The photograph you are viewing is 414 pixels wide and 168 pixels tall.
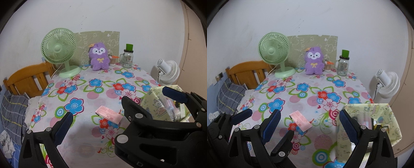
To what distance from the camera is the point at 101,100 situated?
32.3 centimetres

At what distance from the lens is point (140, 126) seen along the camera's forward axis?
5.5 cm

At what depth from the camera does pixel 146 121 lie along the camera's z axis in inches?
2.22

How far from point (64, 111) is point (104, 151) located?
0.21m

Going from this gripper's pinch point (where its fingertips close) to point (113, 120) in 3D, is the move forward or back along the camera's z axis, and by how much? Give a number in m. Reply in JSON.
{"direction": "forward", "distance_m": 0.110}

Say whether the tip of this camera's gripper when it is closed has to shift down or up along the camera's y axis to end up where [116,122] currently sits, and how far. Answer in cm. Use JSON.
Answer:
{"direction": "down", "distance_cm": 6.7}

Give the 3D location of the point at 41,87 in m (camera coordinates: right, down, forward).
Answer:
(-0.658, -0.029, 0.634)

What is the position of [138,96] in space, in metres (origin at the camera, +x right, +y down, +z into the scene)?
(0.154, 0.030, 0.336)

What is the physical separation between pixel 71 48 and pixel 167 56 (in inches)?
41.55

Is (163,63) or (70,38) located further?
(163,63)

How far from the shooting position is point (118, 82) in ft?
1.40

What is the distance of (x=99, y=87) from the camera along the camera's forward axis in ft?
1.28

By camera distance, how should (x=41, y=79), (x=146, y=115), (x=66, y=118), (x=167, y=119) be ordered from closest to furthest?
(x=146, y=115), (x=66, y=118), (x=167, y=119), (x=41, y=79)

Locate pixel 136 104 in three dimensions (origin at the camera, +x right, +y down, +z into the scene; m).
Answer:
(0.035, 0.016, 0.081)

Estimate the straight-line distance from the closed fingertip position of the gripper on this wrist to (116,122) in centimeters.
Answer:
13.3

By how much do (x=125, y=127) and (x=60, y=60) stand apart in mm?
451

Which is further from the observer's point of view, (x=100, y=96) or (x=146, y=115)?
(x=100, y=96)

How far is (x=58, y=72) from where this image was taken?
1.820 feet

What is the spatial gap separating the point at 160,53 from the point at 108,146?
0.98m

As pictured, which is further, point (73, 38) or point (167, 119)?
point (73, 38)

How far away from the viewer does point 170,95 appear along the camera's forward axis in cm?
11.1

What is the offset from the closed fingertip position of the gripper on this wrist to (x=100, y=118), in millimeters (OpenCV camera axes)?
(-12, 60, 130)

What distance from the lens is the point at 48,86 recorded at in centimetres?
40.7

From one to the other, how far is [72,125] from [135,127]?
0.24m

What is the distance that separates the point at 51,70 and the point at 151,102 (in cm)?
70.5

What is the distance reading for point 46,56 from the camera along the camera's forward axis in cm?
32.8

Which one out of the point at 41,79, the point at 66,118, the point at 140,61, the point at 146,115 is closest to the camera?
the point at 146,115
